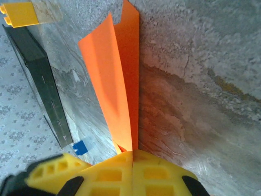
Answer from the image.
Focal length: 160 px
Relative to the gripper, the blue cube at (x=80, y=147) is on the left.
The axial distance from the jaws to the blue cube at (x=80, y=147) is 23.1 cm.
